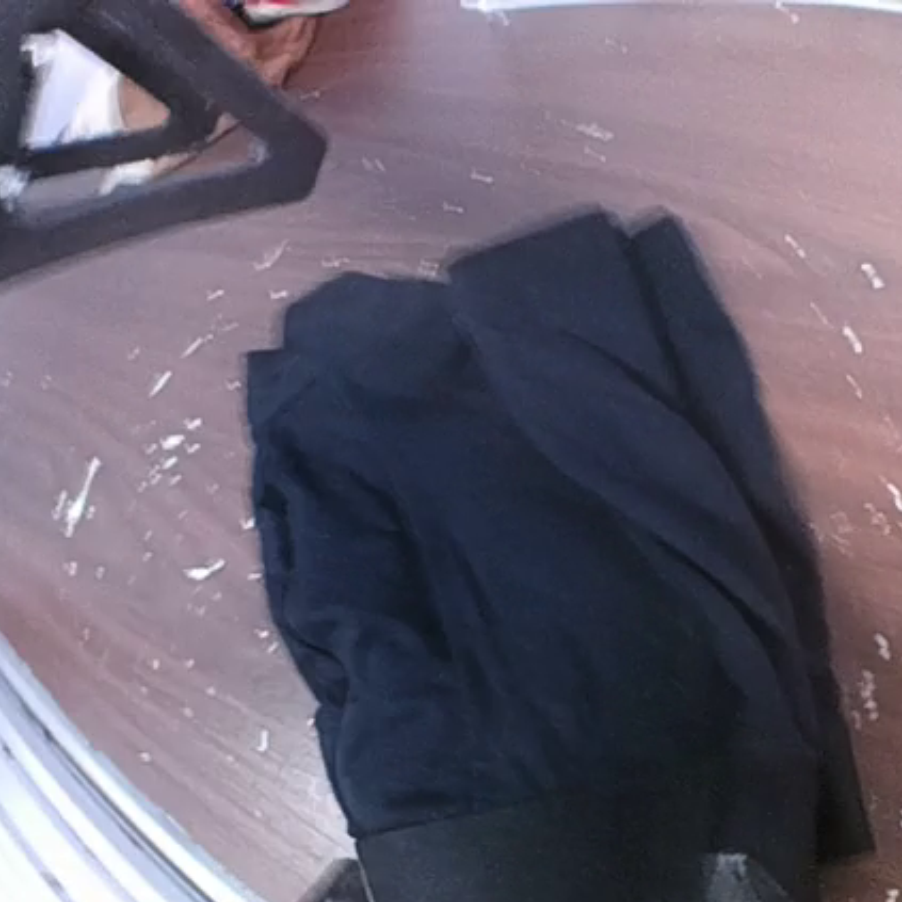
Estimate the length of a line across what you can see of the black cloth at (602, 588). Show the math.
Actual size ≈ 15.4 cm
Opposite edges: (299, 666), (808, 536)
Size in pixels = √((808 − 299)² + (666 − 536)²) = 525 px
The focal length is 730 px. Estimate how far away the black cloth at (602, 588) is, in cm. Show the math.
Distance from the camera = focal length × actual size / size in pixels = 730 × 15.4 / 525 = 21.4 cm
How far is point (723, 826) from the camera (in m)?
0.16
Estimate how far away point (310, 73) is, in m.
0.35
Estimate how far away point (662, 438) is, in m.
0.20
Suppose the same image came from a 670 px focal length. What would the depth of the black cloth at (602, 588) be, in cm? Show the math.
Distance from the camera = focal length × actual size / size in pixels = 670 × 15.4 / 525 = 19.7 cm
